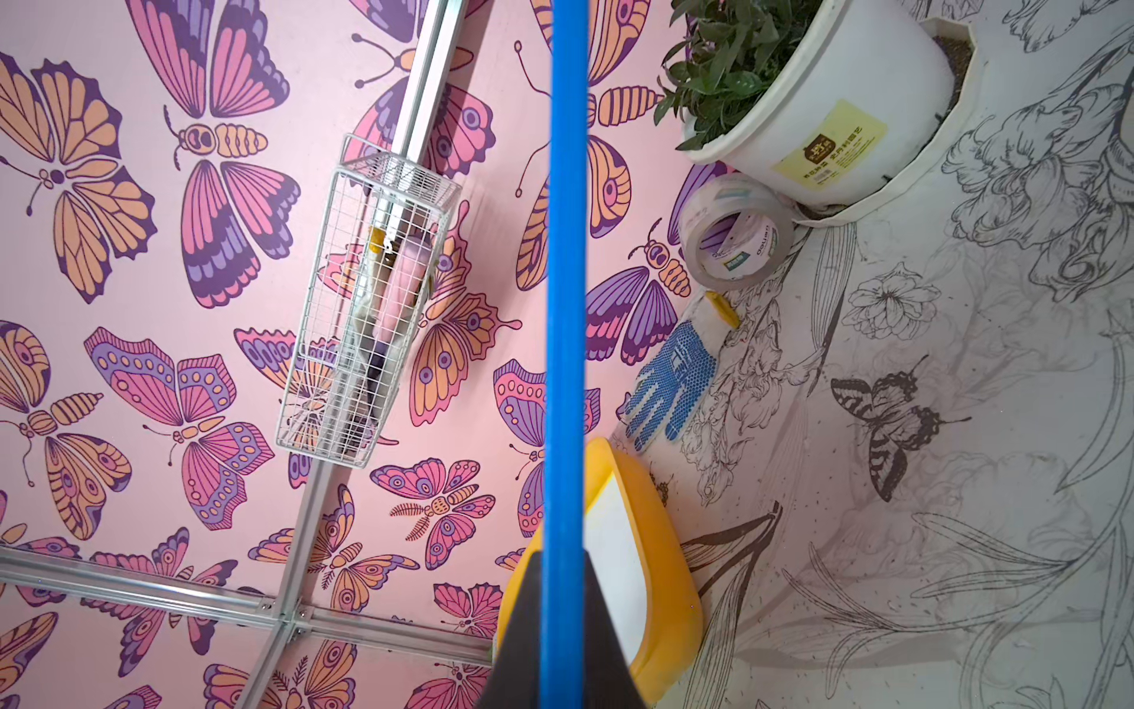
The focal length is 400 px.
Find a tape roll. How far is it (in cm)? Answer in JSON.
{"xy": [730, 234], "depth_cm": 50.8}
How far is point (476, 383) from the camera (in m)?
0.593
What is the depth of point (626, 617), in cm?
45.0
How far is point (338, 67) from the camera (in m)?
0.424
